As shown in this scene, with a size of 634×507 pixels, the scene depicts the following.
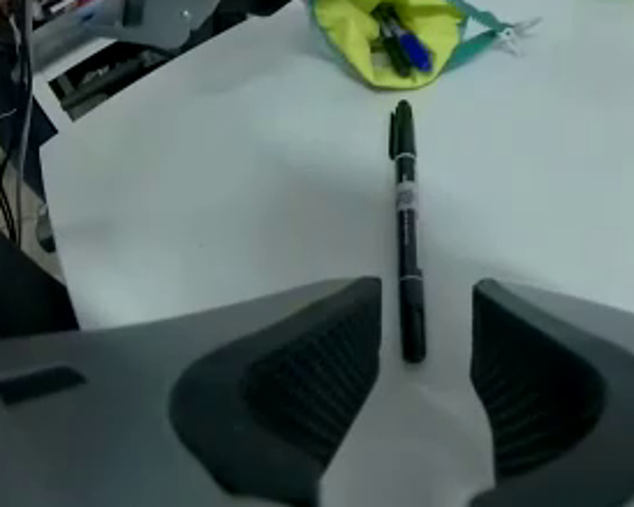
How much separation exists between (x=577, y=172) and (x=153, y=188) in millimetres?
249

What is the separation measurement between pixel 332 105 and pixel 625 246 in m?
0.194

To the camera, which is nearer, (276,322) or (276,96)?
(276,322)

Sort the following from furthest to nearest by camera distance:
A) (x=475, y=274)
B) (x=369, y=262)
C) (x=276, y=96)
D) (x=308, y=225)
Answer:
(x=276, y=96), (x=308, y=225), (x=369, y=262), (x=475, y=274)

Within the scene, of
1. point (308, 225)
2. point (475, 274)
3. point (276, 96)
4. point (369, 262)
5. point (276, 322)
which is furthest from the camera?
point (276, 96)

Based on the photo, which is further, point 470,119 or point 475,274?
point 470,119

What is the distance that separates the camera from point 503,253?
13.2cm

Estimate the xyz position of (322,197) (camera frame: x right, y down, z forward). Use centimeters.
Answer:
(0.2, -2.8, 18.2)

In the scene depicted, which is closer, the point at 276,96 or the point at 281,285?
the point at 281,285

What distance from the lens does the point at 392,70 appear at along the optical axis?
8.18 inches

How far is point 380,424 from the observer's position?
0.122 meters

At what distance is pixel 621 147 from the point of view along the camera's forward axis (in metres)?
0.128

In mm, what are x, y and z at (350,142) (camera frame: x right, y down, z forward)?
(18, -63, 198)

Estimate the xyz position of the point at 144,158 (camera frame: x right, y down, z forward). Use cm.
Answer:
(-13.0, -6.1, 26.0)

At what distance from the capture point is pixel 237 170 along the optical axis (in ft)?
0.712

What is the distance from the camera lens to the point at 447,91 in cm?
19.6

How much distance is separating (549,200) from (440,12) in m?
0.150

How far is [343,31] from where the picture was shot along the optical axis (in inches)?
7.68

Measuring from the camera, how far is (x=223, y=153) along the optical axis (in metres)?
0.231

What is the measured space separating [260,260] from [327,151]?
0.072 metres

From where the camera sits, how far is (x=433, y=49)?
0.635 ft

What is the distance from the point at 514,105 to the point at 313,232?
0.137 meters

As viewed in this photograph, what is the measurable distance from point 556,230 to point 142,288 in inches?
7.79
